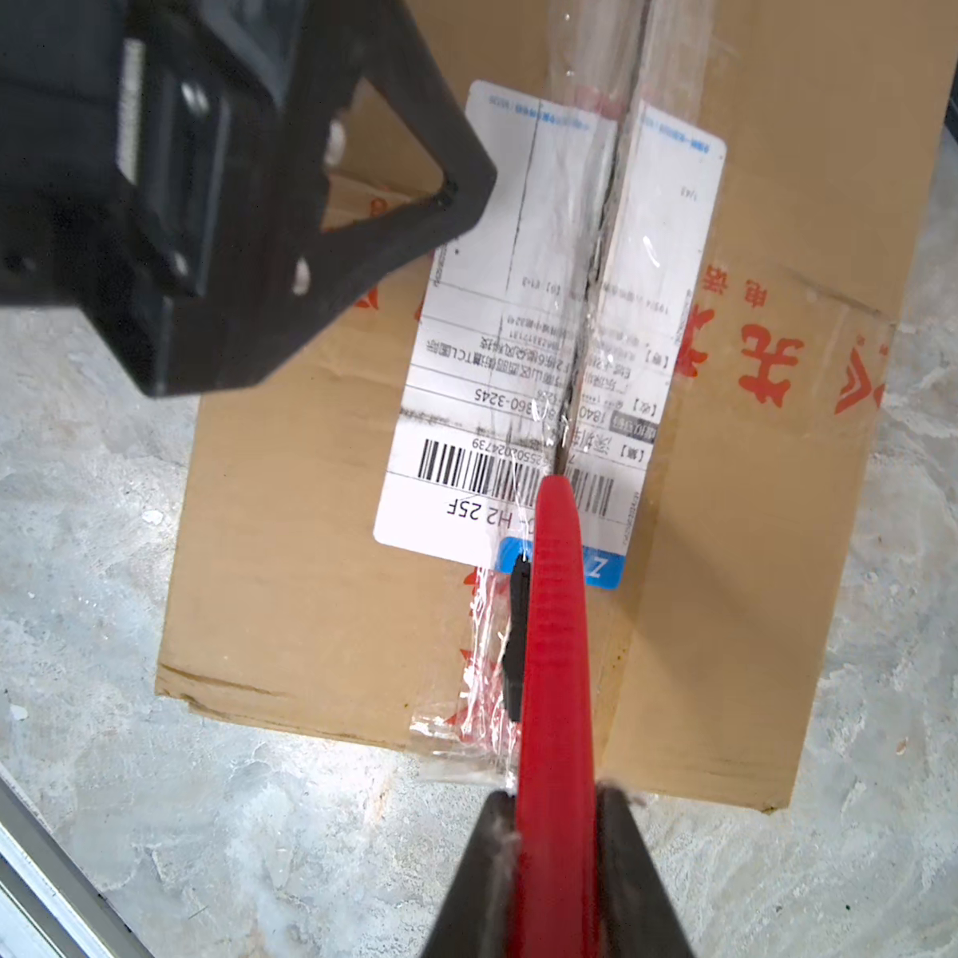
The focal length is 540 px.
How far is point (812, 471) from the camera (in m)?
0.173
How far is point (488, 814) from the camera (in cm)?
8.2
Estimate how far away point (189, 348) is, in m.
0.084
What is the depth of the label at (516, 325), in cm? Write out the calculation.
Real size ≈ 7.5 cm
Edge pixels: (423, 305), (674, 360)
Apparent size = √((674 - 423)² + (360 - 305)²) = 257 px
Depth = focal length × real size / apparent size = 540 × 7.5 / 257 = 15.8 cm
